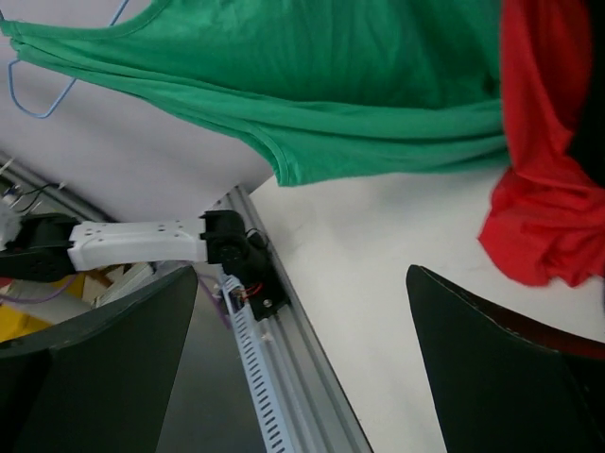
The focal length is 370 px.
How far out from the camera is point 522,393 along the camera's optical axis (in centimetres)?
7.2

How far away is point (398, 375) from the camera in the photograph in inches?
17.63

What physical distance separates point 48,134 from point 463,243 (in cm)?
76.8

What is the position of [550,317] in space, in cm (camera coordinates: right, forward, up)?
(26.7, 39.5, -9.3)

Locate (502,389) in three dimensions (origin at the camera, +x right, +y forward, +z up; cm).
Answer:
(4.3, 7.9, -3.4)

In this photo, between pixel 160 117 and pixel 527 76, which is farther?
pixel 160 117

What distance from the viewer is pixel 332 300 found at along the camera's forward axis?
0.565 meters

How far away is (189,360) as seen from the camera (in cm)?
66.0

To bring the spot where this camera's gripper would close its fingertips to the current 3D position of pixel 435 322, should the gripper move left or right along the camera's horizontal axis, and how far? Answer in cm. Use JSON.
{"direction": "right", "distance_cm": 4.4}

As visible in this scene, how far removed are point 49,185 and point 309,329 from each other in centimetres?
62.3

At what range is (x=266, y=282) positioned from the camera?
646mm

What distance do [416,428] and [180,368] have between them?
0.433 meters

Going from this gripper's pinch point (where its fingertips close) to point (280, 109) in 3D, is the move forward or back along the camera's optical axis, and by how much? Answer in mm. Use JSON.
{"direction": "forward", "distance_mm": 255}

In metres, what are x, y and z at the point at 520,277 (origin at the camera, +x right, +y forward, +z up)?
(0.250, 0.422, -0.054)

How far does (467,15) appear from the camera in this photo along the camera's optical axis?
1.418ft

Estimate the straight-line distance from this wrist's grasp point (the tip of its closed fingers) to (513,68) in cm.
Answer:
33.7

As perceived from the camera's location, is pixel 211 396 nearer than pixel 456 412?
No

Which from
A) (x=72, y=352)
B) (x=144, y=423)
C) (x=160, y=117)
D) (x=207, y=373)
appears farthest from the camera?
(x=160, y=117)

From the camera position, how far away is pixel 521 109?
375 mm

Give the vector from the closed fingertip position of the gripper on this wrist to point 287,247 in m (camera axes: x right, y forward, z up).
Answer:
(-0.028, 0.542, -0.013)

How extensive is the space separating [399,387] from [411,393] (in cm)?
1.6

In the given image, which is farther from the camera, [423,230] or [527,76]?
[423,230]

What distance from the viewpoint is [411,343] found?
1.512 feet

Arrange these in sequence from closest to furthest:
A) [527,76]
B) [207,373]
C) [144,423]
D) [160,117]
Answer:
1. [144,423]
2. [527,76]
3. [207,373]
4. [160,117]

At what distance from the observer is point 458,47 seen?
1.523 feet

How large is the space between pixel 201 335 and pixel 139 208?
362mm

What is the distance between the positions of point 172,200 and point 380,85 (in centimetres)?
58.4
